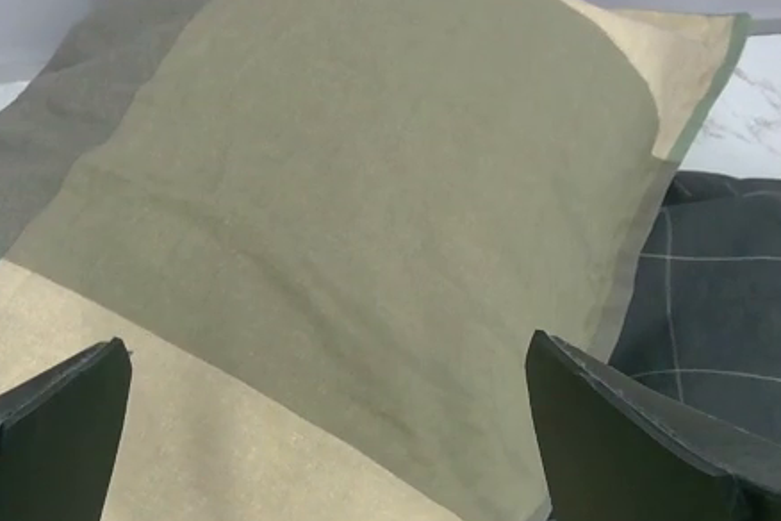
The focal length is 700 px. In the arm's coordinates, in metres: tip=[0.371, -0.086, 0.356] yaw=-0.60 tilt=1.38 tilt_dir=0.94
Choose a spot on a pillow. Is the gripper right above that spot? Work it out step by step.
Pillow: at (332, 154)
Going straight down, the gripper lands at: (274, 483)
Offset right in the image: about 0.019 m
Offset up in the image: about 0.137 m
Image right, in the arm's axes = (cos(yaw), sin(yaw)) = (cos(-0.60), sin(-0.60)) = (0.825, -0.565)
Image up, in the arm's axes = (-sin(yaw), cos(yaw)) = (0.565, 0.825)
Move = offset right * image right + offset up * image up = 0.019 * (0.825, -0.565) + 0.137 * (0.565, 0.825) = (0.093, 0.102) m
Goal = tip + move = (0.371, -0.086) + (0.093, 0.102) = (0.464, 0.016) m
Length of the move = sqrt(0.093^2 + 0.102^2) = 0.138 m
Lined up (within 0.02 m)? 0.138 >= 0.02, so no
